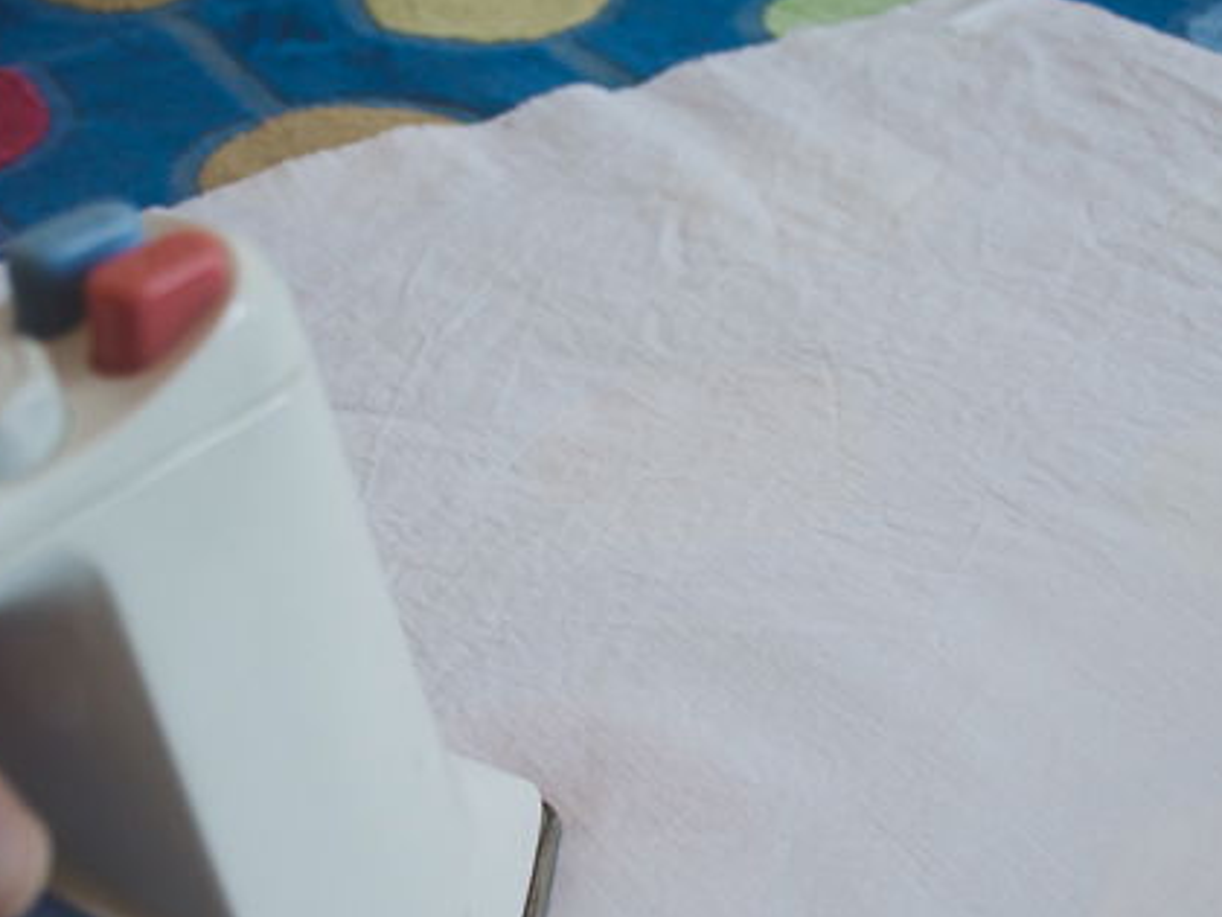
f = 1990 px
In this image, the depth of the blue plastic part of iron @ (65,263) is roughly 30.8 centimetres.
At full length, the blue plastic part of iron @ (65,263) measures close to 2.5 centimetres.
